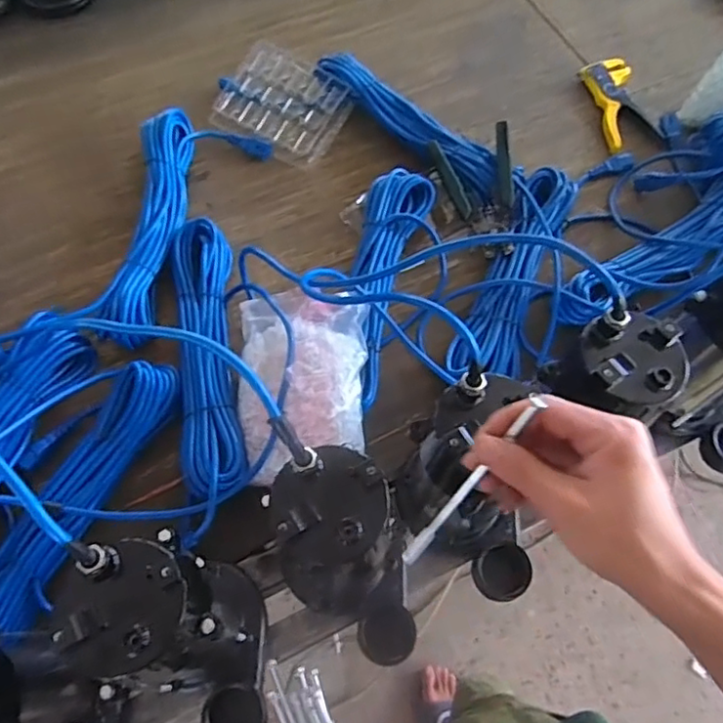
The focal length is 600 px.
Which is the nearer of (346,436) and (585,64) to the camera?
(346,436)

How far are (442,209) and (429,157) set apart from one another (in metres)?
0.080

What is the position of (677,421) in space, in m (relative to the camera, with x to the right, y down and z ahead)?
(0.344, 0.065, 0.655)

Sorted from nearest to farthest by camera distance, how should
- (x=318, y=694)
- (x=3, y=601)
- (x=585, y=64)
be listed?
(x=318, y=694)
(x=3, y=601)
(x=585, y=64)

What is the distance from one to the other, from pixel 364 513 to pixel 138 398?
344 mm

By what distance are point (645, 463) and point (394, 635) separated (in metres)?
0.327

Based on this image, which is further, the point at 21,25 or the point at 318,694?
the point at 21,25

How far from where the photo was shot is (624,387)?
0.478 metres

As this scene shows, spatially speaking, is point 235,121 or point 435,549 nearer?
point 435,549

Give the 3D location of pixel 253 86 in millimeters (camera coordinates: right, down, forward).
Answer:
(-156, -397, 868)

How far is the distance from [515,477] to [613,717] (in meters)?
1.263

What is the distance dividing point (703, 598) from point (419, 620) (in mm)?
1123

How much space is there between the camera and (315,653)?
1.250 metres

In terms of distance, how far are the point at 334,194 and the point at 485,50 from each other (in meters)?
0.405

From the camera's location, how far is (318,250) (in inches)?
32.29

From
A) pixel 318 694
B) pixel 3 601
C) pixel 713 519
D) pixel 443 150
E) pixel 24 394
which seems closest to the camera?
pixel 318 694

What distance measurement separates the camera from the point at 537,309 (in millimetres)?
759

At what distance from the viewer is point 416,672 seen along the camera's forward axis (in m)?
1.288

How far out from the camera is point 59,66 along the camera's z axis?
0.917 m

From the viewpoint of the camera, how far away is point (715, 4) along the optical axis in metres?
1.021

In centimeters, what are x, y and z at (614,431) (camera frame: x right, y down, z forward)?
(13.8, 3.8, 32.9)

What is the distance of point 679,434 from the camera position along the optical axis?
666 millimetres

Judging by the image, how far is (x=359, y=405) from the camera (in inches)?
24.32
